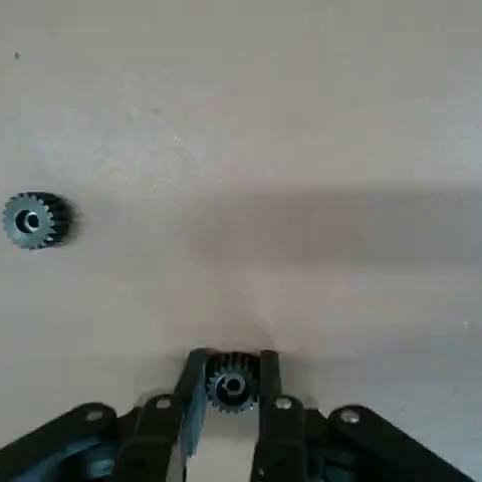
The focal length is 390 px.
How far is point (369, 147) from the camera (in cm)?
14.3
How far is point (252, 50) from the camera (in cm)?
14.1
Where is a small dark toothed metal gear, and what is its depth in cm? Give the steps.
Position in the image: (36, 216)
Edge pixels: (37, 192), (37, 248)
Span in the image = 248 − 192 = 56 px
True span ≈ 2.1 cm
Distance from the camera = focal length × true span ÷ span in the image = 390 × 2.1 ÷ 56 = 14.6 cm
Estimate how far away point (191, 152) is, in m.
0.15
